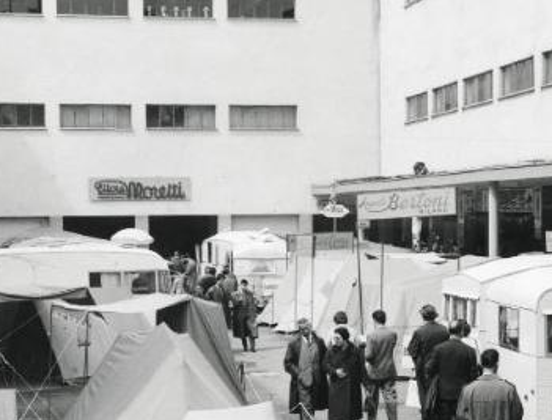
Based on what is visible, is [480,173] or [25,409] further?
[480,173]

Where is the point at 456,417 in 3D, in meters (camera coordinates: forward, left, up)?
(10.74, -1.81, -2.07)

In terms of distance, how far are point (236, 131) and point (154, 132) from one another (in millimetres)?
3086

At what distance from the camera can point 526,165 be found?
27017mm

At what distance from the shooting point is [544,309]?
13772 millimetres

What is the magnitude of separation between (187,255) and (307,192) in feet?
18.2

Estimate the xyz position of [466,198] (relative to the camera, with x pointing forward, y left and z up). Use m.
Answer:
(35.15, -6.17, 0.36)

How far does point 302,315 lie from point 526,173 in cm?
664

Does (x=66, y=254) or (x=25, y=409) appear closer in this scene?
(x=25, y=409)

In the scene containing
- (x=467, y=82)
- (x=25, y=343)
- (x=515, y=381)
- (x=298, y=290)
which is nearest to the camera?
(x=515, y=381)

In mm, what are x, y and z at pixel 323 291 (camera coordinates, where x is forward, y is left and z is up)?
(25263, -1100, -1906)

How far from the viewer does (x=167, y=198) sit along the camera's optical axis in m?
41.4

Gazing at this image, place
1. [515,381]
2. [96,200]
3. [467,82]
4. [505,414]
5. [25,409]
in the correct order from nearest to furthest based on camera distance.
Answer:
[505,414], [515,381], [25,409], [467,82], [96,200]

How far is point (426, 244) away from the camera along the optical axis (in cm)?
3644

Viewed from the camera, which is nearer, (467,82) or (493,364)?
(493,364)

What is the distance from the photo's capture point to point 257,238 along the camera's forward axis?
108 feet

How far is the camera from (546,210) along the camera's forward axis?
30.2 metres

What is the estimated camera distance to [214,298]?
989 inches

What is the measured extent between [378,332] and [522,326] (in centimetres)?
212

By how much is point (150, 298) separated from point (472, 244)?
18201 mm

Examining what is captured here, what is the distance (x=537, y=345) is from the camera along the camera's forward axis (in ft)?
45.2

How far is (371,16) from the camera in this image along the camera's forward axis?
4230 cm

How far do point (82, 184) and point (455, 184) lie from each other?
15941mm
